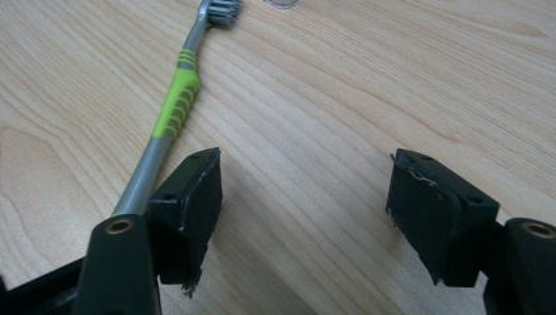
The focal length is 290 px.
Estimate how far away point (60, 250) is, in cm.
9.9
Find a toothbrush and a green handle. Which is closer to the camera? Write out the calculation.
Toothbrush: pixel (131, 200), depth ~ 9.6 cm
Green handle: pixel (186, 83), depth ~ 12.2 cm
Comparison: 9.6 < 12.2
Answer: toothbrush
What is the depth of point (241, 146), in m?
0.119
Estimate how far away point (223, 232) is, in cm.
10.2
